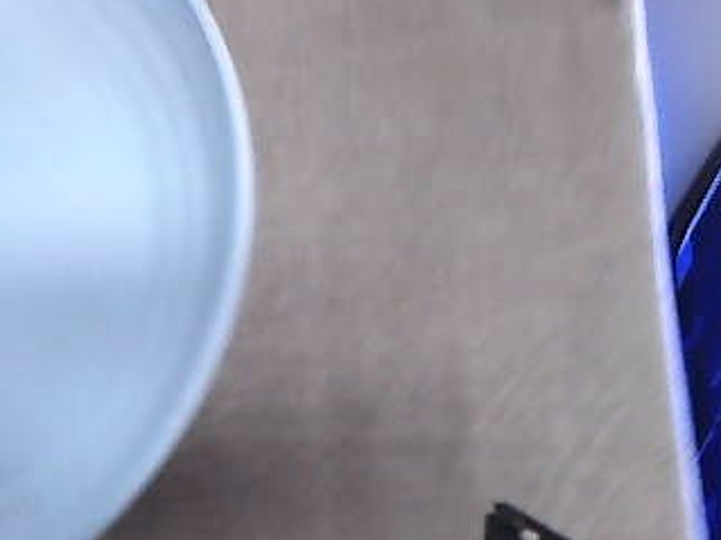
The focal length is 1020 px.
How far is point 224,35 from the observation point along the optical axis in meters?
0.388

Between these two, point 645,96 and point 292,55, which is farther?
point 292,55

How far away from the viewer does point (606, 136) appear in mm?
348

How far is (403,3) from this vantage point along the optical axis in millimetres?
374

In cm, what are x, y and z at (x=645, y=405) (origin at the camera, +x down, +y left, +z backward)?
(4.2, -8.7, -33.0)

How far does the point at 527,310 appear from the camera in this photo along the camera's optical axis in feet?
1.126

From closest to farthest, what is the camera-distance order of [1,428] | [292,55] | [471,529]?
1. [1,428]
2. [471,529]
3. [292,55]

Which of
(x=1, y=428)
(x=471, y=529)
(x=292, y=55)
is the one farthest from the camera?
(x=292, y=55)

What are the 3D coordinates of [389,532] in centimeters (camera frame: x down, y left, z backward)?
(8.7, -1.0, -33.8)

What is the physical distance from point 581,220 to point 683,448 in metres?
0.078

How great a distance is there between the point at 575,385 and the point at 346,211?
0.097m

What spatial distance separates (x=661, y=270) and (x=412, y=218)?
0.080m

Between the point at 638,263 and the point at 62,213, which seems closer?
the point at 62,213

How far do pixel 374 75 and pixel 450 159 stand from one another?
0.139ft

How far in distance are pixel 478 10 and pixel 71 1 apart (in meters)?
0.166

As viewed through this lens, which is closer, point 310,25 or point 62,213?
point 62,213

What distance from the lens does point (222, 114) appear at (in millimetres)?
238

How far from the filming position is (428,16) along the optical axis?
0.371 meters

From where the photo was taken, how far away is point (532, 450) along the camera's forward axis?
13.16 inches

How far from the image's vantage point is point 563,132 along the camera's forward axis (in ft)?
1.155

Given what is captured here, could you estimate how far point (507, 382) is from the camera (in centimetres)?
34.0

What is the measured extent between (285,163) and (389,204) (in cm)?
4.2

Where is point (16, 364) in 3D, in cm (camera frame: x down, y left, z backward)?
(2.2, 8.0, -23.3)
